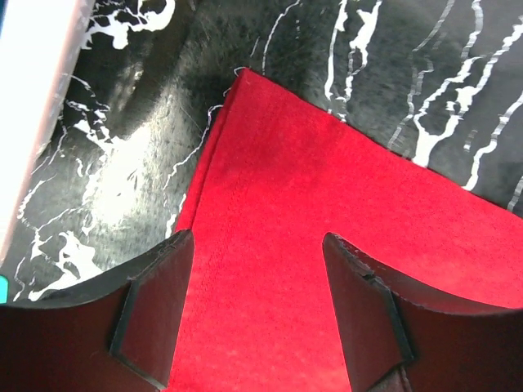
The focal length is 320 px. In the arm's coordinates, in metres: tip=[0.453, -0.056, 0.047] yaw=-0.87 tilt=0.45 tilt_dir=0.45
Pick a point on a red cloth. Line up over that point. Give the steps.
Red cloth: at (288, 175)
Spot straight below the gripper: (252, 208)
Gap right in the image ≈ 0.019 m
Gap up in the image ≈ 0.019 m
Image right, in the arm's axes = (cos(yaw), sin(yaw)) = (cos(-0.87), sin(-0.87)) = (0.645, -0.764)
Image up, in the arm's axes = (-sin(yaw), cos(yaw)) = (0.764, 0.645)
Move = gap right × image right + gap up × image up = 0.019 × (0.645, -0.764) + 0.019 × (0.764, 0.645) = (0.027, -0.002) m
Target = tip + move = (0.453, -0.056) + (0.027, -0.002) = (0.480, -0.058) m
Distance to move = √(0.027² + (-0.002)²) = 0.027 m
Lined up before the move (within 0.02 m)? 0.027 ≥ 0.02, so no
